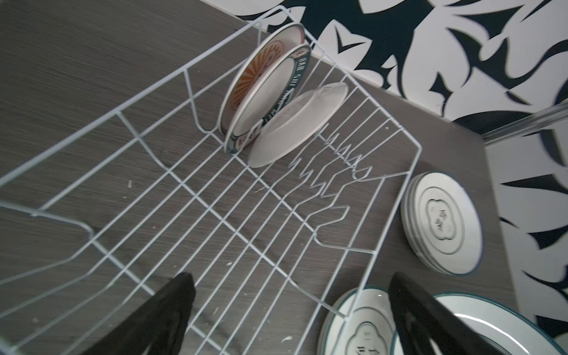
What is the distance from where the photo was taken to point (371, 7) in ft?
1.354

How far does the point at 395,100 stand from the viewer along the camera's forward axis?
55.4cm

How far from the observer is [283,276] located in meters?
0.329

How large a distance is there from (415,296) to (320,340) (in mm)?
297

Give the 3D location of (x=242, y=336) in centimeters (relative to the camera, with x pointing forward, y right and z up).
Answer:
(29.2, -5.7, -20.7)

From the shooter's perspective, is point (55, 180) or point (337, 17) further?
point (337, 17)

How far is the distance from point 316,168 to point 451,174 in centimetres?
42.9

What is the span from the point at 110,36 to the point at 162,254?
34.6cm

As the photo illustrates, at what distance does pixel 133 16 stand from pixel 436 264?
709 mm

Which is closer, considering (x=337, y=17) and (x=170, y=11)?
(x=170, y=11)

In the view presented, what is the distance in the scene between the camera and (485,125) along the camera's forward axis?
0.646 m

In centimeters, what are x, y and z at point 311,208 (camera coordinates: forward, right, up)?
(37.5, 5.2, -5.2)

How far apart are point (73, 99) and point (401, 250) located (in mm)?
617

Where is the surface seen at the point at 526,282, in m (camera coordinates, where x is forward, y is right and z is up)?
(0.516, 0.621, -0.251)

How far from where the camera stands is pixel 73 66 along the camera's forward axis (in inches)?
12.08

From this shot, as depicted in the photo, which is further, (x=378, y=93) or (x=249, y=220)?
(x=378, y=93)

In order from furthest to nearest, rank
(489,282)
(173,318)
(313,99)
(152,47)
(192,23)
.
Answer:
(489,282) > (192,23) > (152,47) > (313,99) > (173,318)

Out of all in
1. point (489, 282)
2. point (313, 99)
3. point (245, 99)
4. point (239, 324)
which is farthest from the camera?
point (489, 282)

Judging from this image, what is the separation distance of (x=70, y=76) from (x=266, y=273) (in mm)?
405

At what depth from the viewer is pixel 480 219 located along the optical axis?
546mm

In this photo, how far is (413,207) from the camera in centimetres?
41.9

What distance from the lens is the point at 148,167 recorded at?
0.304m

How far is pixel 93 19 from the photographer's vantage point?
33.4cm
